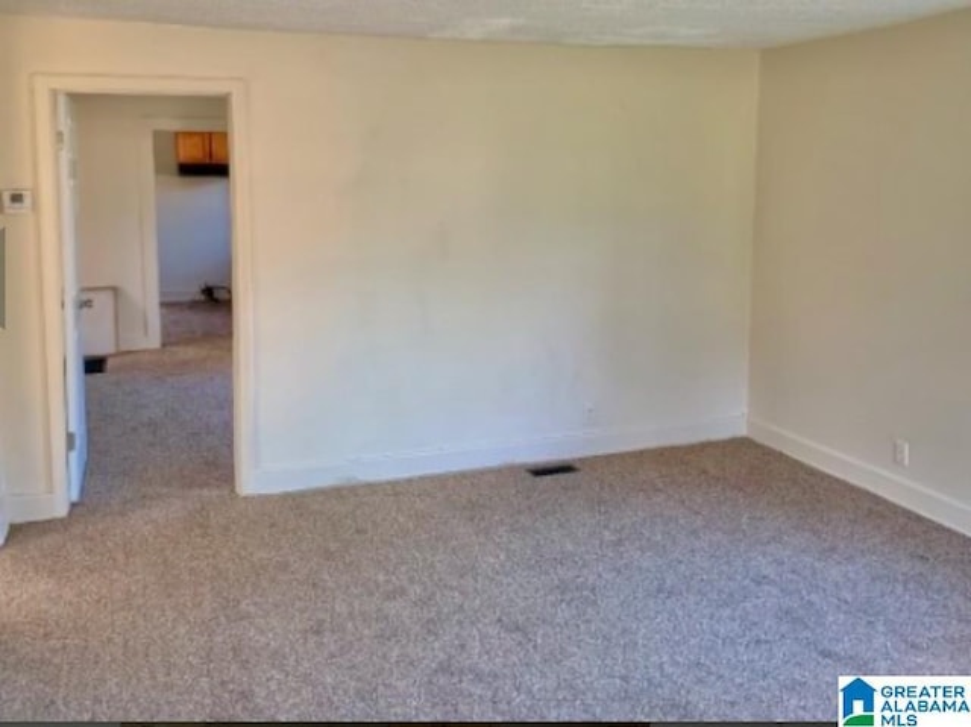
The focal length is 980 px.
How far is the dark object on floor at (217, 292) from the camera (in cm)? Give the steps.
Opposite edges: (199, 291), (231, 295)
Physical size: about 38.8 cm
Size in pixels = sqrt((231 - 199)^2 + (295 - 291)^2) = 32 px
Depth = focal length * physical size / size in pixels = 980 * 38.8 / 32 = 1188.2 cm
